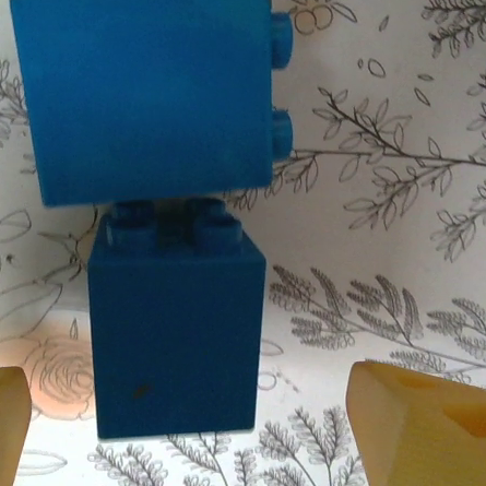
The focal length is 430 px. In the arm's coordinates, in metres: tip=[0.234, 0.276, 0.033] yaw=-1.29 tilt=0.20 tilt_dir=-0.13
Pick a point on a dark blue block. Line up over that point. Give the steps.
Dark blue block: pixel (176, 344)
Going straight down, the gripper lands at: (189, 386)
Gap right in the image ~ -0.003 m
Gap up in the image ~ 0.016 m
Image right, in the arm's axes = (cos(yaw), sin(yaw)) = (cos(-1.29), sin(-1.29)) = (0.277, -0.961)
Image up, in the arm's axes = (-sin(yaw), cos(yaw)) = (0.961, 0.277)
Move = gap right * image right + gap up * image up = -0.003 * (0.277, -0.961) + 0.016 * (0.961, 0.277) = (0.015, 0.007) m
Goal = tip + move = (0.234, 0.276) + (0.015, 0.007) = (0.249, 0.283) m
Length of the move = sqrt(0.015**2 + 0.007**2) = 0.017 m
Lined up to begin with (within 0.02 m)? 0.017 < 0.02, so yes
